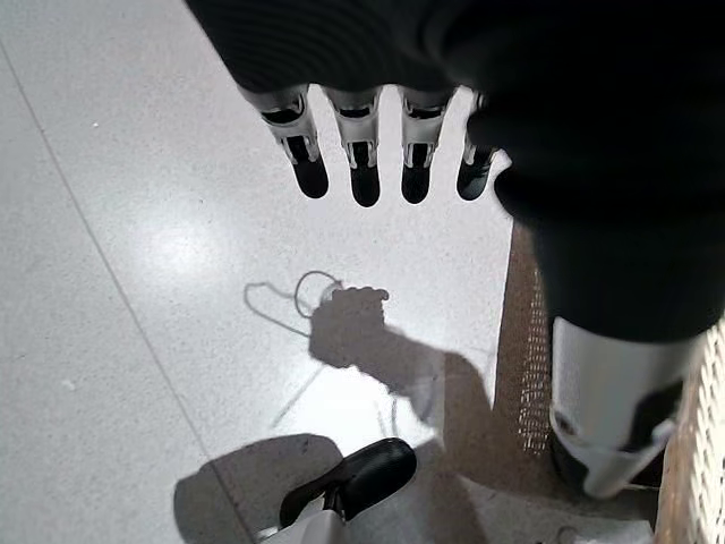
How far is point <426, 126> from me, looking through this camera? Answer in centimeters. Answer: 15
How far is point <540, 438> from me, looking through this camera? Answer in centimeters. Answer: 51
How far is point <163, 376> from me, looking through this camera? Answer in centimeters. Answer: 49
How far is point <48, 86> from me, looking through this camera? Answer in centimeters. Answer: 57
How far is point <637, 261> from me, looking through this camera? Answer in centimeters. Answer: 6
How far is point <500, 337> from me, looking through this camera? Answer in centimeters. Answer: 54
